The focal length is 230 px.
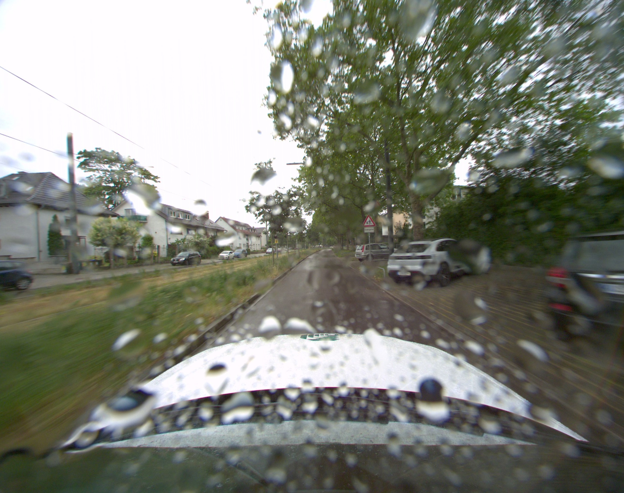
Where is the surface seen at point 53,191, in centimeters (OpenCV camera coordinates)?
(-2872, -577, 2551)

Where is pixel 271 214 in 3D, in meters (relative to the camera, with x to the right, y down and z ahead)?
(-2.88, -1.93, 15.10)

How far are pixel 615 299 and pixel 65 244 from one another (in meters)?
37.0

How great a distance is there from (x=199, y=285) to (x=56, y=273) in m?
20.9

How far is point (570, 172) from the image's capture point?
929 cm

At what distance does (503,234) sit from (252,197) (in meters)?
14.4

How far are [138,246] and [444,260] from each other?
4285cm

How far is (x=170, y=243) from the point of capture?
125ft

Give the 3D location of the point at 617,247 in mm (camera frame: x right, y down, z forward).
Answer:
(4610, 33, 3573)

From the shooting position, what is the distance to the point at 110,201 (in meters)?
50.2

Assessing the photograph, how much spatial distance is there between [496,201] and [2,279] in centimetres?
2437

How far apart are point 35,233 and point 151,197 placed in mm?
29272

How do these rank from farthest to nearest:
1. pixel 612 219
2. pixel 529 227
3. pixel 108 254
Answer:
1. pixel 108 254
2. pixel 529 227
3. pixel 612 219

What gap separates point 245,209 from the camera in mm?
15193

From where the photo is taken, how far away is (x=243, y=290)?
7369 mm

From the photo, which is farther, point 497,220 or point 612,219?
point 497,220

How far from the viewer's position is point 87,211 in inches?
1080

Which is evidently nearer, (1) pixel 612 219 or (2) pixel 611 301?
(2) pixel 611 301

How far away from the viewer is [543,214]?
989cm

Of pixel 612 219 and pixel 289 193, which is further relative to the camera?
pixel 289 193

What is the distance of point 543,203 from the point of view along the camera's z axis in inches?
418

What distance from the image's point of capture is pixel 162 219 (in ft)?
122

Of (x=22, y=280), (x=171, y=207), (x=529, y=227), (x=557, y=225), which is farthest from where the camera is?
(x=171, y=207)
